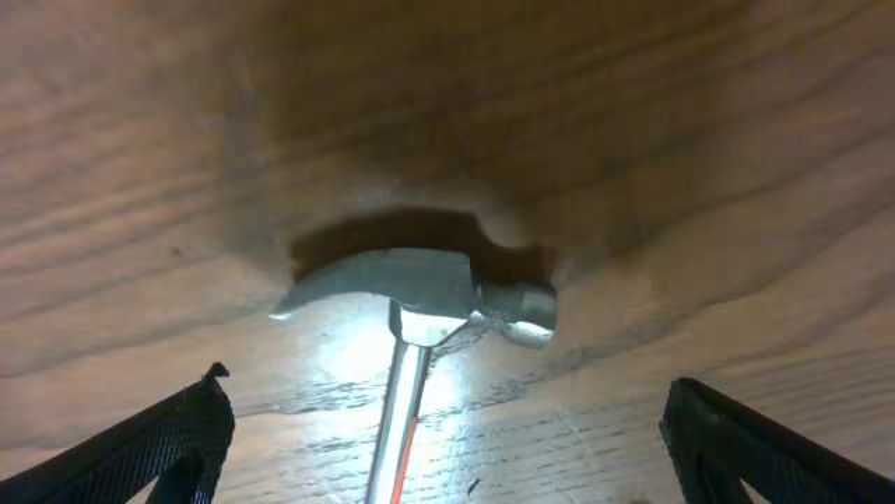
Along the tool axis, the hammer @ (449, 301) sits beyond the tool tip by two centimetres.
